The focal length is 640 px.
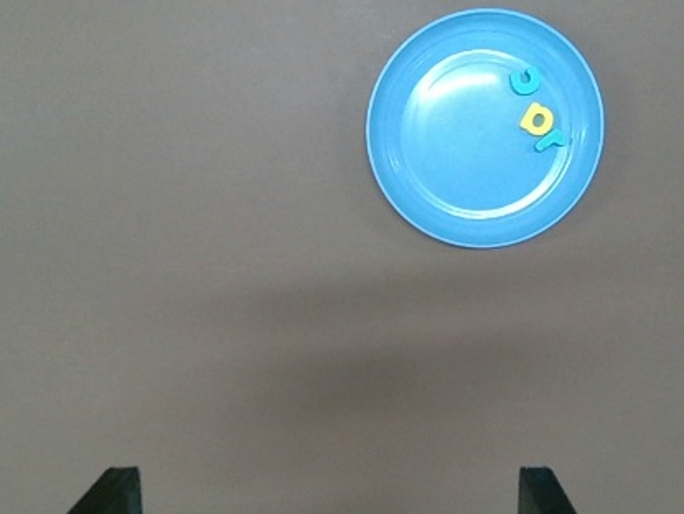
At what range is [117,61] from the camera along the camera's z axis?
0.56 meters

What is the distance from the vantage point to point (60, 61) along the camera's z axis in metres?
0.56

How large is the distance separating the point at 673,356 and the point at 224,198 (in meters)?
0.43

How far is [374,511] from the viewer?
621 mm

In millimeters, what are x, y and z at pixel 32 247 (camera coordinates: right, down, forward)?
(-284, -9, 599)

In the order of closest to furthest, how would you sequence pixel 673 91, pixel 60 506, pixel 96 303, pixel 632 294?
pixel 673 91, pixel 632 294, pixel 96 303, pixel 60 506

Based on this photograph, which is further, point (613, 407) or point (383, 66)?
point (613, 407)

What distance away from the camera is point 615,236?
555 mm

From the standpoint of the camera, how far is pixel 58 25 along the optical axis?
559 mm

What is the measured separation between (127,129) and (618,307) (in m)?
0.47

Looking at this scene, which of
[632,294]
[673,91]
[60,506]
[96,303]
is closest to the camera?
[673,91]

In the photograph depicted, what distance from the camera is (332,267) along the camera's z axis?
0.58 metres

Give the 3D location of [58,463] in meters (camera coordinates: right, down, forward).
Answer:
(-0.275, 0.201, 0.638)

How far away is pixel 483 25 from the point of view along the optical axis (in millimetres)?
517

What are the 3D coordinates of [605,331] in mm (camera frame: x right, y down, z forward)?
(240, 68, 571)

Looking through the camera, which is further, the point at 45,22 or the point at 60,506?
the point at 60,506

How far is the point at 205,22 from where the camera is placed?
549 millimetres

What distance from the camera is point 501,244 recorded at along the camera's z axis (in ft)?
1.78

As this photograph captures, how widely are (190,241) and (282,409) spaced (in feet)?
0.59

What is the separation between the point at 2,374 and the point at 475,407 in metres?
0.45

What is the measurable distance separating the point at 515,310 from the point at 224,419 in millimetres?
291

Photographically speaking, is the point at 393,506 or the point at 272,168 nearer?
the point at 272,168

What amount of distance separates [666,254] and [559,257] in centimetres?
9.5
